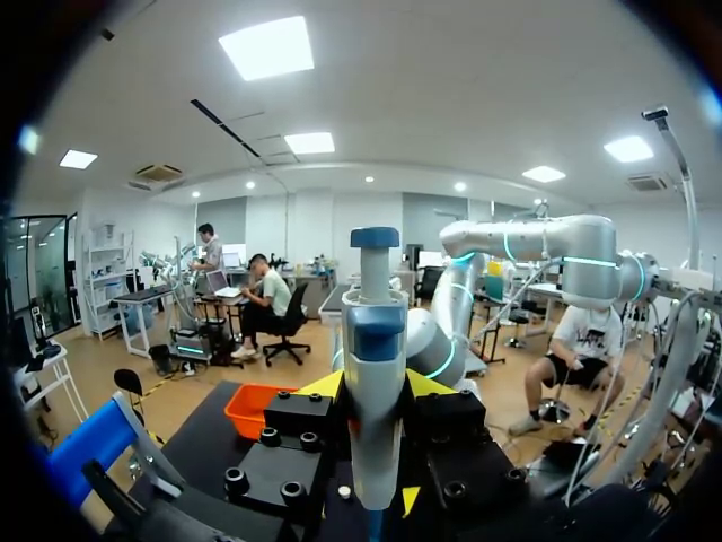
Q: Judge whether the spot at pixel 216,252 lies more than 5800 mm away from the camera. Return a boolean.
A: false
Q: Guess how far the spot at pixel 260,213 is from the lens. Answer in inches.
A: around 198.8 in
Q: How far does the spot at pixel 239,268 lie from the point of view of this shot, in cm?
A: around 485.5 cm
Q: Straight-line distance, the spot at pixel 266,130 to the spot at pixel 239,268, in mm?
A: around 3528 mm
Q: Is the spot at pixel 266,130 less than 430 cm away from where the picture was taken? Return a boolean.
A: true
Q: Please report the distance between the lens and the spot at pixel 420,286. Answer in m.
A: around 4.570 m
